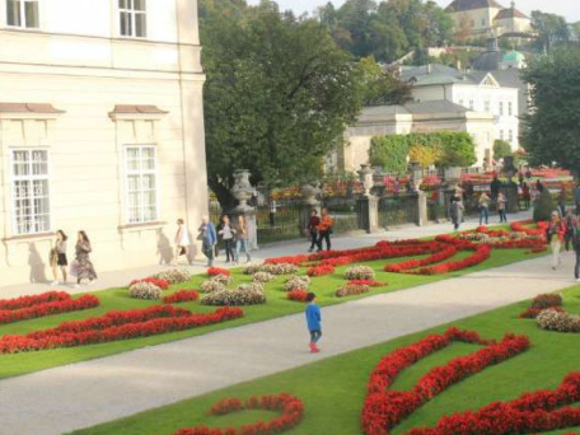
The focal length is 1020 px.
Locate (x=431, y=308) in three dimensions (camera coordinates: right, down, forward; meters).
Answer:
(2.94, 1.89, 21.08)

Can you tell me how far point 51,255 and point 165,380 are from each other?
12494 mm

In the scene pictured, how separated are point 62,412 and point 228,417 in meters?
2.40

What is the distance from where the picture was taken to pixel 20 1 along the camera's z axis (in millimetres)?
27896

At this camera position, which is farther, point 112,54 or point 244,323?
point 112,54

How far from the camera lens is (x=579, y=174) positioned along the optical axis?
50.6 metres

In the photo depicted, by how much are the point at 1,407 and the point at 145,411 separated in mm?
2158

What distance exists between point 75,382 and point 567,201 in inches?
1641

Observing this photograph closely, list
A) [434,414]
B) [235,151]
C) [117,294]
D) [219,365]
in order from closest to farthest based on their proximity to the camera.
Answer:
[434,414] < [219,365] < [117,294] < [235,151]

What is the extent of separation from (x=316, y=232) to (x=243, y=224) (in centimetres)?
263

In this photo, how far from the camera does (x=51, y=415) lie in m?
13.5

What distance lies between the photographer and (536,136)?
50.5 metres

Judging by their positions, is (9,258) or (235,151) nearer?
(9,258)

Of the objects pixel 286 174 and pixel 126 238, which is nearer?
pixel 126 238

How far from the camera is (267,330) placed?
63.5ft

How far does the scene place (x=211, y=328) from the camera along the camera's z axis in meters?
19.7

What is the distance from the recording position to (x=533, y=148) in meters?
50.6

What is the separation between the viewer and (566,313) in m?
18.1

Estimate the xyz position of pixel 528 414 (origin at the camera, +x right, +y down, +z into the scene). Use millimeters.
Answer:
(2750, 2268, 11656)

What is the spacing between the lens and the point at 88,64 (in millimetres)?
29184

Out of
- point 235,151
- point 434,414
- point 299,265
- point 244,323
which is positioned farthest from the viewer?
point 235,151

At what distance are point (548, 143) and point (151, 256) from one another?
25500 mm

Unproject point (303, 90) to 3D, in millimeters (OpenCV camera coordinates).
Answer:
(588, -5542, 44820)
